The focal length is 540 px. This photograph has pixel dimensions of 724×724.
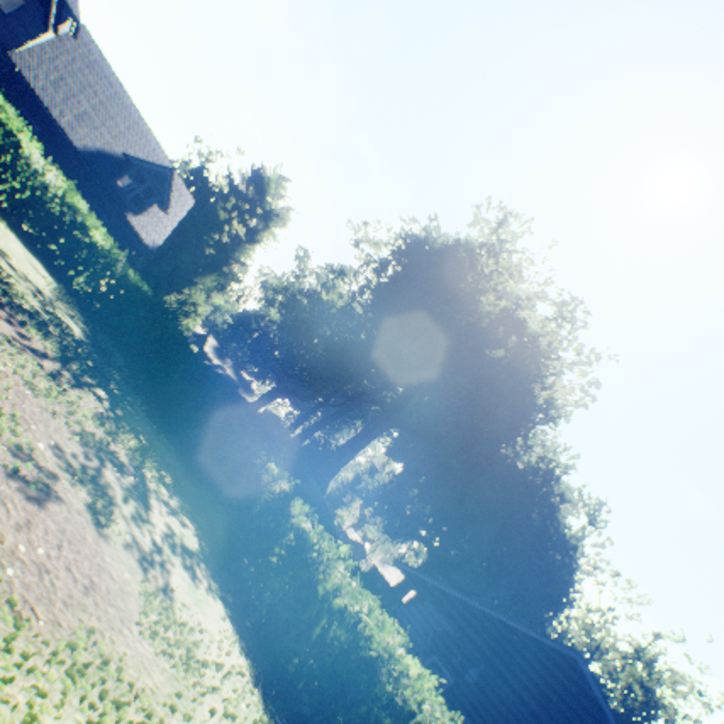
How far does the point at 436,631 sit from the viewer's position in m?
17.2

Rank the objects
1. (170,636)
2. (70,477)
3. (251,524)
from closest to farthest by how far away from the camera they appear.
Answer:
(170,636) → (70,477) → (251,524)

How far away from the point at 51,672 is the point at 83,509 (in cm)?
331

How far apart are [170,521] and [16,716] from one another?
23.2 feet

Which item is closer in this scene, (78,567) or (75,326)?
(78,567)

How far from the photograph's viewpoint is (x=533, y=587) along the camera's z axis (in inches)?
2015

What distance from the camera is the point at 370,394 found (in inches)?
1574

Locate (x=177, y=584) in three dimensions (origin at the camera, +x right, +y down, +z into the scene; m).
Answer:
(-3.04, 3.66, 8.60)

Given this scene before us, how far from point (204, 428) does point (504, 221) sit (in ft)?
124

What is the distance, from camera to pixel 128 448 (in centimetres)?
1175

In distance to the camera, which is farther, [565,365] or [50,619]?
[565,365]

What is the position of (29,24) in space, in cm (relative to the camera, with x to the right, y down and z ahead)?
(-1503, -1515, 2479)

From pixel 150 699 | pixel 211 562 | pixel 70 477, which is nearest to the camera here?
pixel 150 699

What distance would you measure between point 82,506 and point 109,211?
2535cm

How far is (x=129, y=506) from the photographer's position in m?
9.17

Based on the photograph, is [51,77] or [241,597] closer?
[241,597]

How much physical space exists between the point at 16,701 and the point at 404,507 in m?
57.1

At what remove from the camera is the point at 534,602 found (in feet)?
167

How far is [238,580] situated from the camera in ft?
40.1

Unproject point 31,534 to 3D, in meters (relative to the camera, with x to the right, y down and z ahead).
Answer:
(-3.66, 1.92, 5.76)

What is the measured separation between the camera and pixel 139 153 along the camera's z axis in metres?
31.5

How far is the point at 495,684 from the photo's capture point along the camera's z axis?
50.4ft

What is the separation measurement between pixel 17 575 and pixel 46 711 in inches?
58.6
